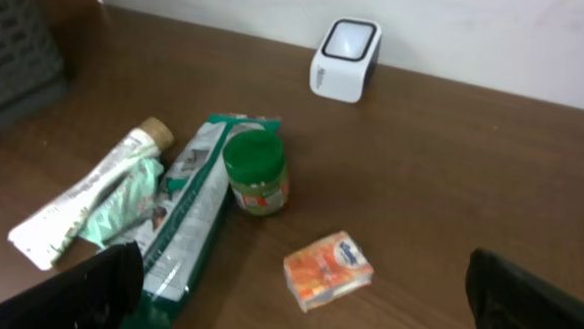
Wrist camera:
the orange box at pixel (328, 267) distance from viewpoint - 32 centimeters
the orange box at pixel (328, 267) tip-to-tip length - 8 centimeters
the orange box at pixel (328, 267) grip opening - 6 centimeters
